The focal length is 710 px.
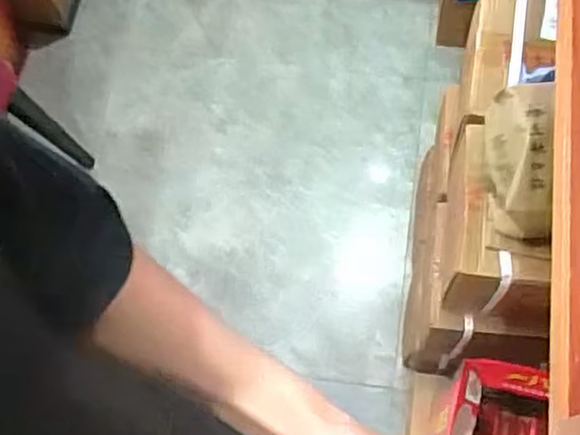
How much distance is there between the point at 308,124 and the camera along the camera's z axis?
1.839m

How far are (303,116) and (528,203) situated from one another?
1.050 metres

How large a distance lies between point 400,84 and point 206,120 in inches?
20.25

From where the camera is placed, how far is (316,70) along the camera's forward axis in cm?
188.4

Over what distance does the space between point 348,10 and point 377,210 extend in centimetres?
58.8

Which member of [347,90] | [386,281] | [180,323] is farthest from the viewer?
[347,90]

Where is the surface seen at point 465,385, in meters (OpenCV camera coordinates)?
(0.260, 0.248, 1.022)

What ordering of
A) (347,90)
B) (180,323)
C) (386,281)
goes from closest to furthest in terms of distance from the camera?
(180,323), (386,281), (347,90)

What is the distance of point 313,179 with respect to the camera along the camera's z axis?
5.904 ft

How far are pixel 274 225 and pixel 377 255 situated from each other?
0.265 metres

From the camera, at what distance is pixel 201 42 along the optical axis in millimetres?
1973

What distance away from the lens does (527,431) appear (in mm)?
1170

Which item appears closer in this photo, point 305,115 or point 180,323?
point 180,323

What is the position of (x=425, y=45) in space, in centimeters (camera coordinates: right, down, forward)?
(37.1, -46.7, 189.9)

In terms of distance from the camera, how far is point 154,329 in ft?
1.451

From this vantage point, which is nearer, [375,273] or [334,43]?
[375,273]

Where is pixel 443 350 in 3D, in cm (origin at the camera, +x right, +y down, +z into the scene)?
(28.9, 24.9, 130.6)

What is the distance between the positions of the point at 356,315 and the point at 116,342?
1282 millimetres

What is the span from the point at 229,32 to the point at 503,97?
1194 mm

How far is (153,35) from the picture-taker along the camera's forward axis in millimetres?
2023

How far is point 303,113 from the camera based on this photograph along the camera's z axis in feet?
6.074

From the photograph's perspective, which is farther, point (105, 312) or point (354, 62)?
point (354, 62)

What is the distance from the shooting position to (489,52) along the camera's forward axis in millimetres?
1020
